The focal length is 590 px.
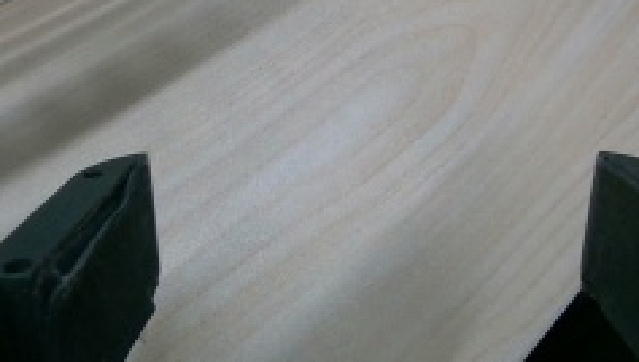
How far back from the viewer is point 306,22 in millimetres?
151

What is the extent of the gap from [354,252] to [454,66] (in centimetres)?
5.9

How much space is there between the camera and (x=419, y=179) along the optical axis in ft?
0.442

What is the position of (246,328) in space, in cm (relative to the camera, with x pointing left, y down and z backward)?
(1.4, 2.8, -11.5)

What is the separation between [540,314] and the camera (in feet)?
0.408

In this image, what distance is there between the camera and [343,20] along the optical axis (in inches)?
6.03

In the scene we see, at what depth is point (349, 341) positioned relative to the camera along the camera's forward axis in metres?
0.117

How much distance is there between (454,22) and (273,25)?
0.050 meters

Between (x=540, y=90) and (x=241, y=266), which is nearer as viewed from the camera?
(x=241, y=266)

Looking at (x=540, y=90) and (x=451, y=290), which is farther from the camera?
(x=540, y=90)

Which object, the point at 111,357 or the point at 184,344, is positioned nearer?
the point at 111,357

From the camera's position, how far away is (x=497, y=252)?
12.9cm

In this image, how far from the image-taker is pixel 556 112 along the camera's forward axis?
0.149 meters

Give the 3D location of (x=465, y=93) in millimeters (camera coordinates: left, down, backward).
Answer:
(-37, -22, -148)

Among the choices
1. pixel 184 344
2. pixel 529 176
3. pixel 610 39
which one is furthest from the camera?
pixel 610 39

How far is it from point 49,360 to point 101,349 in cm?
1.1

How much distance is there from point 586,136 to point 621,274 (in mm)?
71

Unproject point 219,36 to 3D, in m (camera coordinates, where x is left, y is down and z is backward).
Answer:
(0.025, -0.036, -0.145)

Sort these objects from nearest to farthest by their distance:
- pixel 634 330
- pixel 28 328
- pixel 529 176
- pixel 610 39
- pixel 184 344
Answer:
1. pixel 28 328
2. pixel 634 330
3. pixel 184 344
4. pixel 529 176
5. pixel 610 39

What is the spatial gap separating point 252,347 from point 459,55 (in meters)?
0.091

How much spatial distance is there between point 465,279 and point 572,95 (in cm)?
6.2

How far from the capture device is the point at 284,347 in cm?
11.5

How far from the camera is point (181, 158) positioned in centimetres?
12.9
